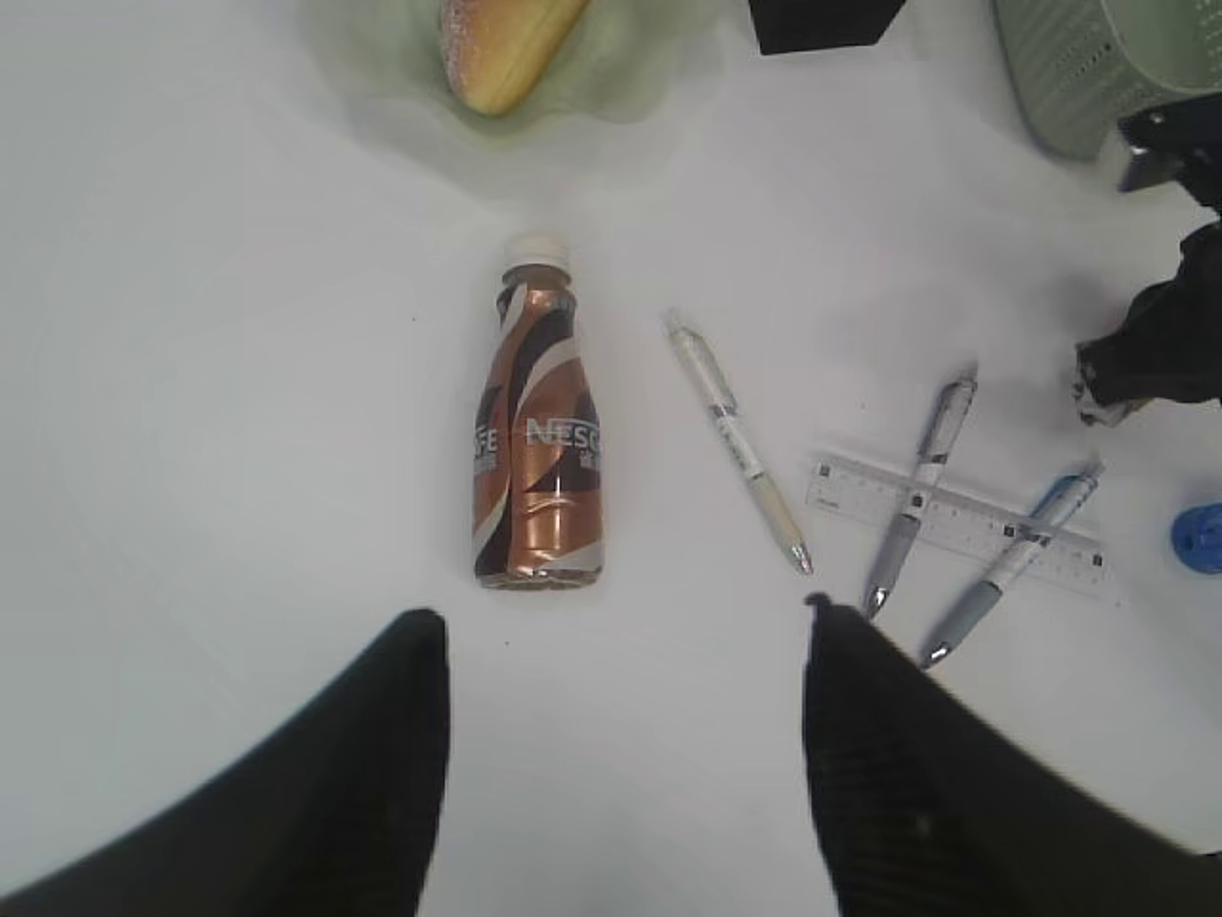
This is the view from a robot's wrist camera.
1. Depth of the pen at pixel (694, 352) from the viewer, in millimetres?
The pen at pixel (694, 352) sits about 473 millimetres away.
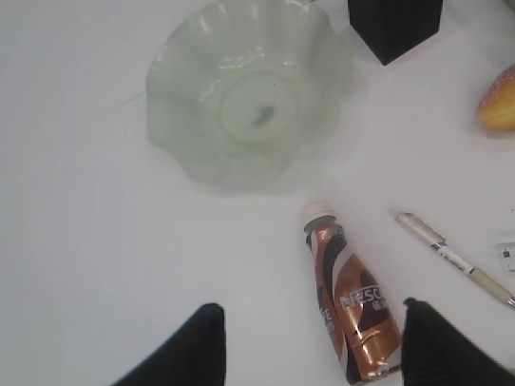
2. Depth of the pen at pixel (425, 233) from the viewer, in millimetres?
The pen at pixel (425, 233) sits about 443 millimetres away.
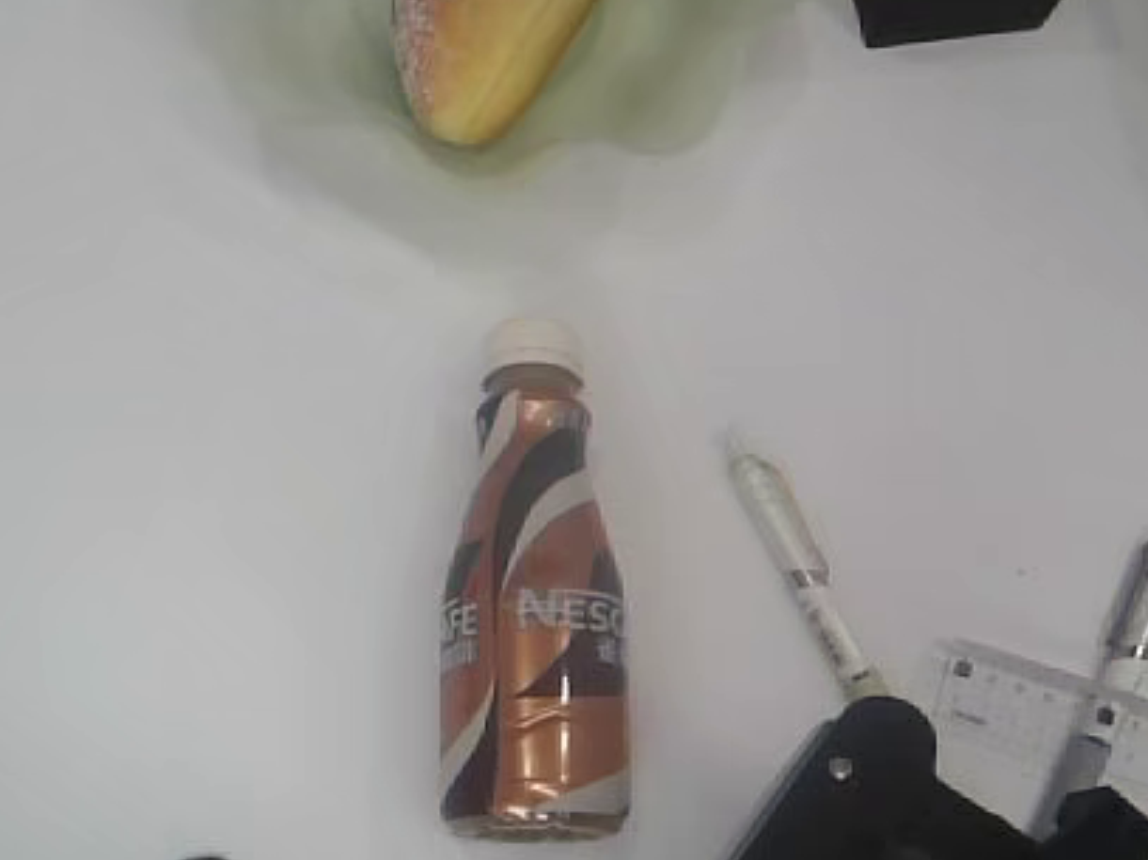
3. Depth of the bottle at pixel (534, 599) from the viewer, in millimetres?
The bottle at pixel (534, 599) sits about 407 millimetres away.
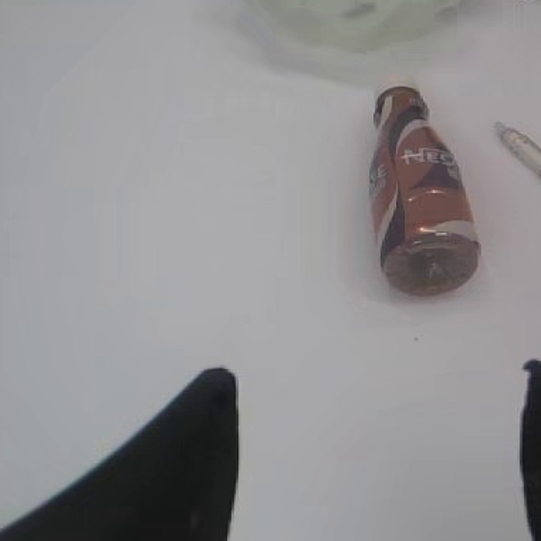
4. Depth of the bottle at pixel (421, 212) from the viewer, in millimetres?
The bottle at pixel (421, 212) sits about 379 millimetres away.
